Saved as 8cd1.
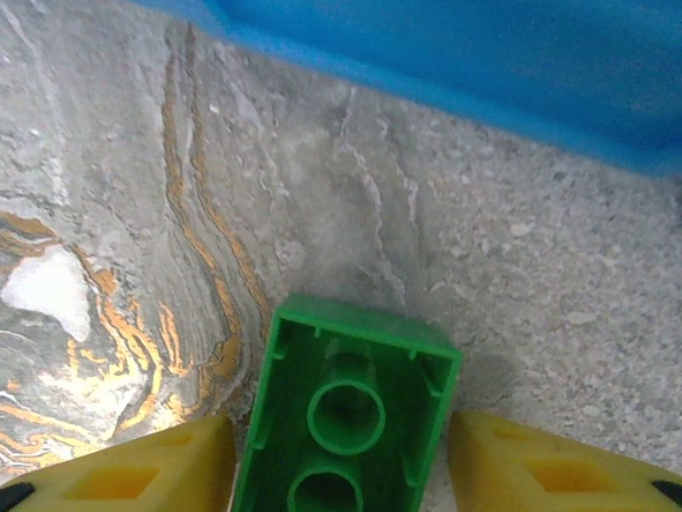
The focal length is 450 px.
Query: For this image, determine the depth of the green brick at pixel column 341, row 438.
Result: 0.08m.
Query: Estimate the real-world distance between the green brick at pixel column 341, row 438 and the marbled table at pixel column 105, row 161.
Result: 0.08m.
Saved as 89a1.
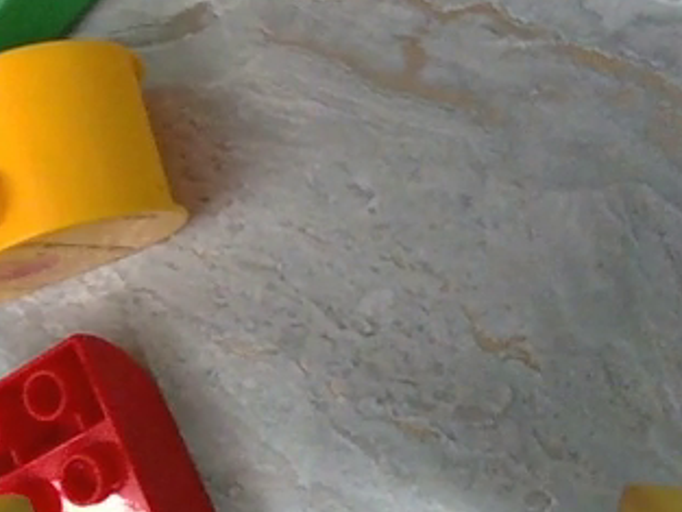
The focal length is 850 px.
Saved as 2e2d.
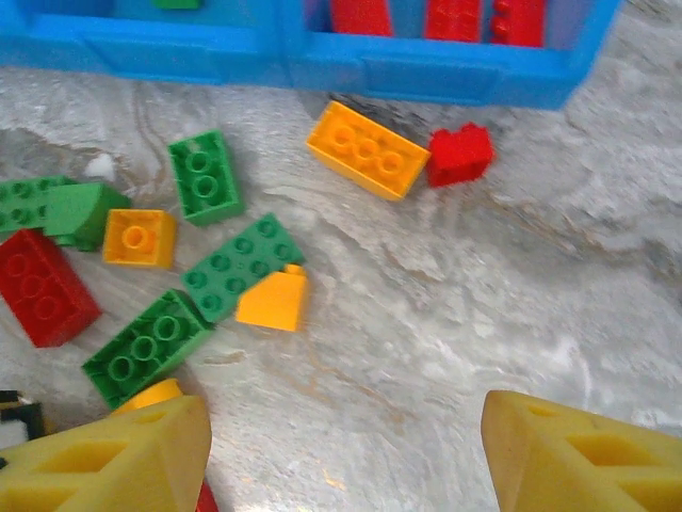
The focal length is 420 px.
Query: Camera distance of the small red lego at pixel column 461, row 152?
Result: 0.22m.
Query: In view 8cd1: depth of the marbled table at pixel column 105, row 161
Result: 0.10m.
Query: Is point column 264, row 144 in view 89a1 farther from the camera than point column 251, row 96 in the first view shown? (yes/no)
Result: Yes.
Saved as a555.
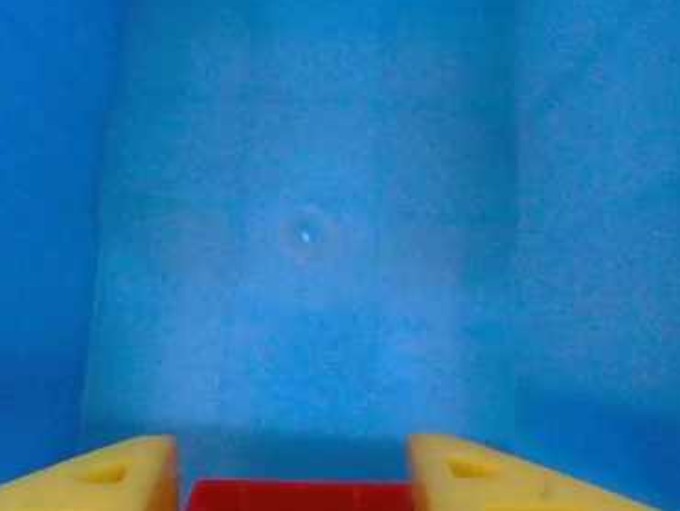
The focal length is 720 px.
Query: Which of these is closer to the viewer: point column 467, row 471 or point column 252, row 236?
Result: Point column 467, row 471.
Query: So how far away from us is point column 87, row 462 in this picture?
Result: 0.08m.
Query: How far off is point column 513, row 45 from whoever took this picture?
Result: 0.22m.
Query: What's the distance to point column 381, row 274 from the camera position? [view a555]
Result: 0.22m.
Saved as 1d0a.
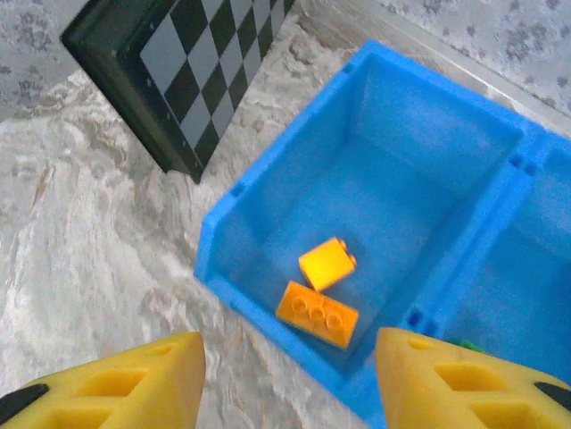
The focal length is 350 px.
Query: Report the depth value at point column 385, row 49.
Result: 0.28m.
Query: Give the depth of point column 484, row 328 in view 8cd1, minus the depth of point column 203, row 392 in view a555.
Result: -0.11m.
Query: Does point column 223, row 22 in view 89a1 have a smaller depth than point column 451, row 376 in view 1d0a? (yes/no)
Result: No.
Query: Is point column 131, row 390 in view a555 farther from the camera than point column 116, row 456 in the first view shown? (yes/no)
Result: Yes.
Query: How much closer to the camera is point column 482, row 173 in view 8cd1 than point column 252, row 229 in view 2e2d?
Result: 0.14m.
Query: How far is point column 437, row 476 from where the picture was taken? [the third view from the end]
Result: 0.22m.
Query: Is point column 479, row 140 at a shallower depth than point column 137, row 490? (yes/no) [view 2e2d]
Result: No.
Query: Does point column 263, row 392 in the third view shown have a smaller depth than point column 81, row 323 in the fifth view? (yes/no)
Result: Yes.
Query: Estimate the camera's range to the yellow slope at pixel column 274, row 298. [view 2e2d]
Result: 0.21m.
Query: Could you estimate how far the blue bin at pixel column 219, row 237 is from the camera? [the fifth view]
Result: 0.25m.
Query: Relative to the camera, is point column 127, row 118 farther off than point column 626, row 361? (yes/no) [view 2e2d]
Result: Yes.
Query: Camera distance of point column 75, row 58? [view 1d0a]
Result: 0.23m.
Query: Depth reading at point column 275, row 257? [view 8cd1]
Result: 0.10m.
